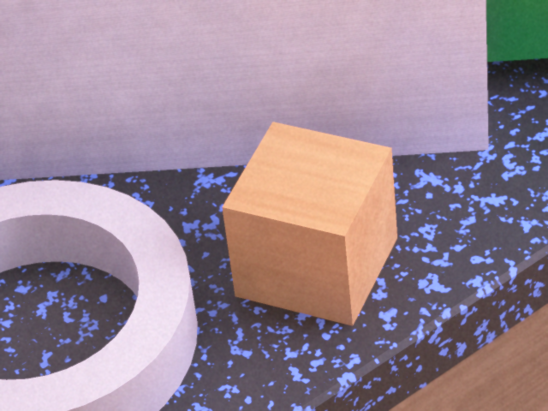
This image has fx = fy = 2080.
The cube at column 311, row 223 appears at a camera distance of 69 centimetres.
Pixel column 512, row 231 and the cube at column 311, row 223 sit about 9 centimetres from each other.
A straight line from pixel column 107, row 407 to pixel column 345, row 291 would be 9 centimetres long.
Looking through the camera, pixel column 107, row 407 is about 67 centimetres away.
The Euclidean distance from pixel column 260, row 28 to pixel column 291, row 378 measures 12 centimetres.
